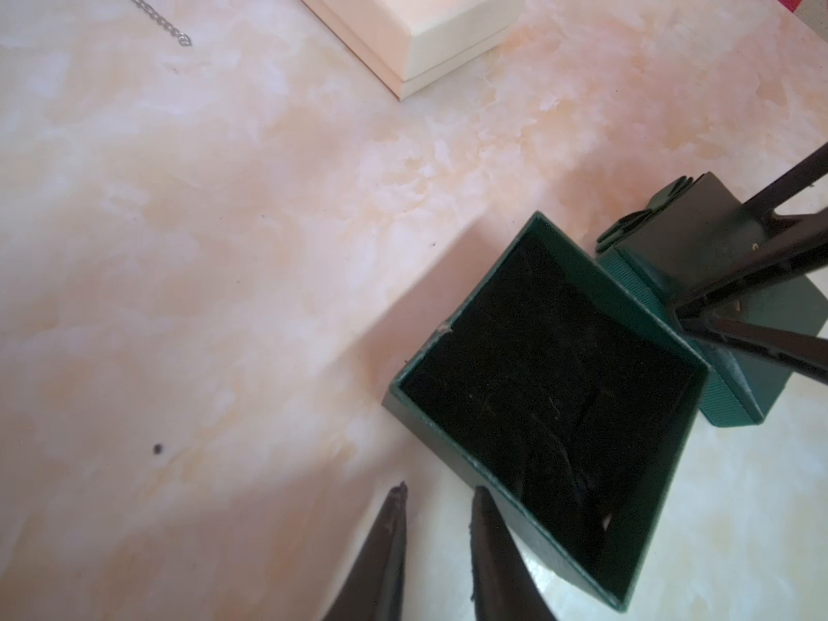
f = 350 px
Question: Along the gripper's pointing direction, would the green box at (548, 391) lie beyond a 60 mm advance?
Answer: No.

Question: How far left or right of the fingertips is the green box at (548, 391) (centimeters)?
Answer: About 3.8 cm right.

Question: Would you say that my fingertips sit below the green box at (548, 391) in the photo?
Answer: Yes.

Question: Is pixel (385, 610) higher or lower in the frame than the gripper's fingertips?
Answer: In the frame, pixel (385, 610) appears lower than the gripper's fingertips.

